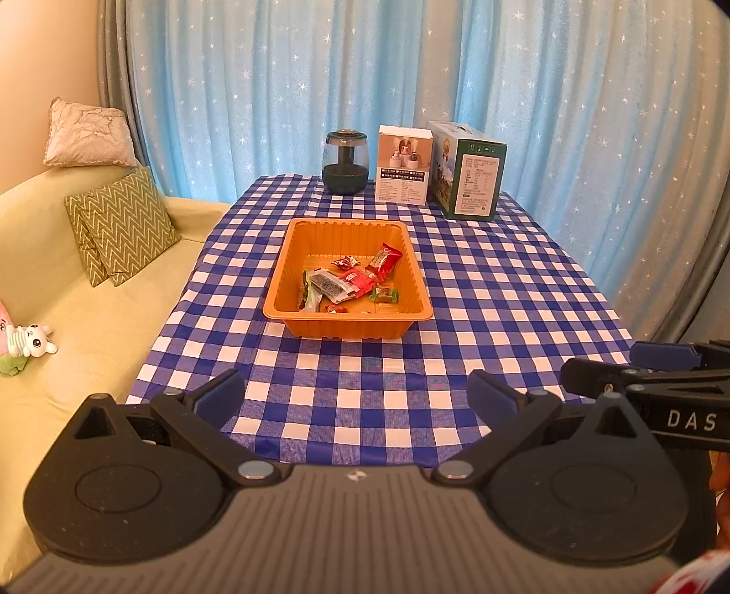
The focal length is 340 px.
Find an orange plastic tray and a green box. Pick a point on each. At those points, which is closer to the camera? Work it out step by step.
Orange plastic tray: pixel (313, 242), depth ≈ 63.3 cm
Green box: pixel (467, 163), depth ≈ 71.2 cm
Comparison: 63.3 < 71.2
Closer to the camera: orange plastic tray
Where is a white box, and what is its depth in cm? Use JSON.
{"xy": [404, 149], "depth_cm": 78.0}
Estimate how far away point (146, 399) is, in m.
0.363
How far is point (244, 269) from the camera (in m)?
0.596
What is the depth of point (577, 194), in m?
0.956
